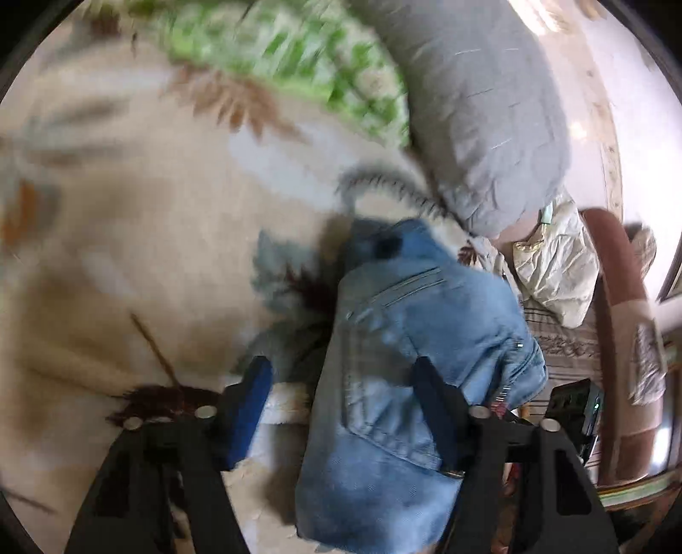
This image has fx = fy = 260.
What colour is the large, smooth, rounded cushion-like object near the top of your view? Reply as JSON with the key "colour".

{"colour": "grey"}

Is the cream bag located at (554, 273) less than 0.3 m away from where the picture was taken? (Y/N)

N

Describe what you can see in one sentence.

My gripper's two fingers are over a piece of blue denim clothing on a leaf-printed cloth, with a grey cushion-like object, a green and white patterned fabric and a cream bag further away.

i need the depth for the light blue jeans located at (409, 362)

0.128 m

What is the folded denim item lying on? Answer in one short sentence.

It is lying on a beige cloth printed with leaves.

